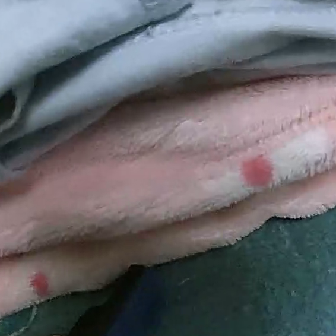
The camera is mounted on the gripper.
In this picture, how far from the camera is pixel 163,166? 3.5 inches
Less than 6 inches between the lens and pixel 254,116? (Y/N) Y
Along the viewing direction, how far away is pixel 206,139? 3.3 inches
Now find how far pixel 206,139 is from pixel 240,82. 0.6 inches
Give an estimate of the distance between pixel 12,228 and pixel 254,116. 2.8 inches
